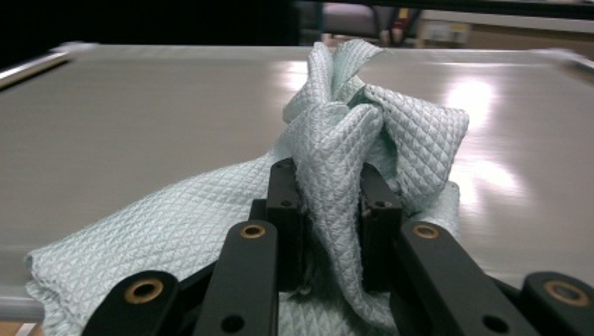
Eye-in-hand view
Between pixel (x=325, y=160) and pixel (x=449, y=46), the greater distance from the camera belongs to pixel (x=449, y=46).
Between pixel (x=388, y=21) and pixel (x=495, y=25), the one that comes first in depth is pixel (x=495, y=25).
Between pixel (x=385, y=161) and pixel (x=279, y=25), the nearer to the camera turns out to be pixel (x=385, y=161).
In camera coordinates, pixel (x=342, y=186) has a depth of 0.08 m.
